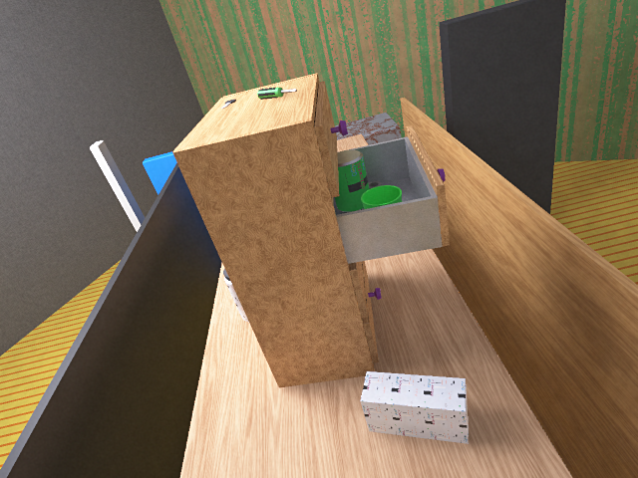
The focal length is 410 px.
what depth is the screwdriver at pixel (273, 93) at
707 millimetres

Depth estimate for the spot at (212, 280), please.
1733 millimetres

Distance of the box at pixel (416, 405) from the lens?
649 millimetres

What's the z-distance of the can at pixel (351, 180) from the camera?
795 millimetres

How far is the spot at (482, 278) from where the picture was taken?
1441 millimetres

